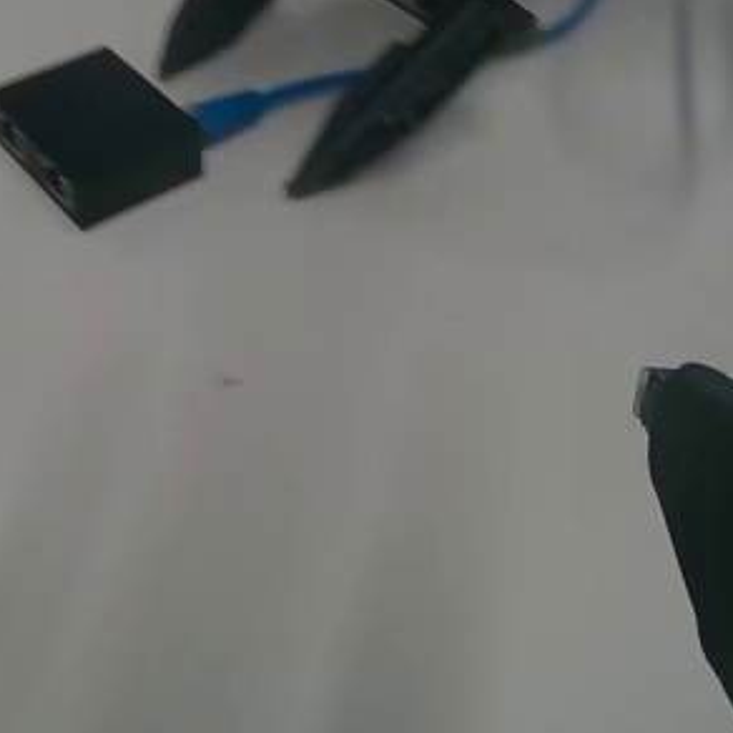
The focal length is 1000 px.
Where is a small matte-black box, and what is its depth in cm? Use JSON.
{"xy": [86, 124], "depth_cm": 28.2}
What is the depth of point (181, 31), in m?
0.32
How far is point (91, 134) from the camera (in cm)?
27.9
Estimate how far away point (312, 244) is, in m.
0.27
